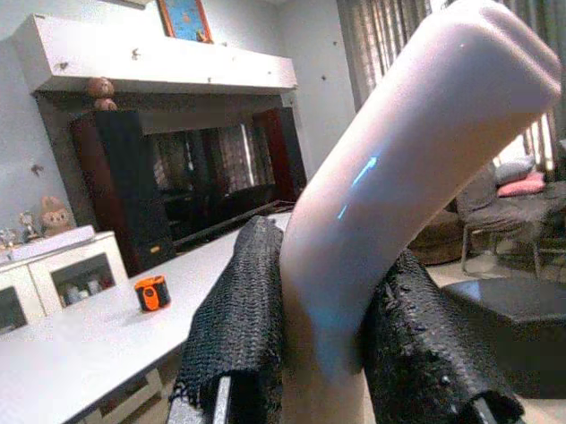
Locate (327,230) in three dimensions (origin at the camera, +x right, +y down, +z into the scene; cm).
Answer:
(0.8, 0.3, 6.6)

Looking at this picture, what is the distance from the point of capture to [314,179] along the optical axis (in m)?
0.077

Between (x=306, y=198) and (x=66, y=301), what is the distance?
155.1 centimetres

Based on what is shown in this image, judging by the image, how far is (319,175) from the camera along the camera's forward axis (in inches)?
2.97

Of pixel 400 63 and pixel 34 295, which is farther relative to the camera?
pixel 34 295

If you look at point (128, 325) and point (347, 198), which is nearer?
point (347, 198)

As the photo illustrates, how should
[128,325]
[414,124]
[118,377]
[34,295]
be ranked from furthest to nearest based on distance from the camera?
[34,295] > [128,325] > [118,377] > [414,124]

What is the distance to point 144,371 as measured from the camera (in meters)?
0.678

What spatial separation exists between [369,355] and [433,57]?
0.057 m

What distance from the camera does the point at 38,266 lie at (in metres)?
1.287

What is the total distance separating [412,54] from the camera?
6.6cm

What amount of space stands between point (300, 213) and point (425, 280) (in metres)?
0.028

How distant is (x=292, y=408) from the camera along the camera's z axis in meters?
0.075

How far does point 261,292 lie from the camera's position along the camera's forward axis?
6.2cm

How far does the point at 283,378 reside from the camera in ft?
0.227

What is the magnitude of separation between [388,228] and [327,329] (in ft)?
0.078

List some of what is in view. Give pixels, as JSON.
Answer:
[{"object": "dustpan handle", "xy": [399, 168]}]

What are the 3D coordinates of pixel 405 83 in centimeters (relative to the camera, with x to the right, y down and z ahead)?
(2.1, -2.3, 6.4)
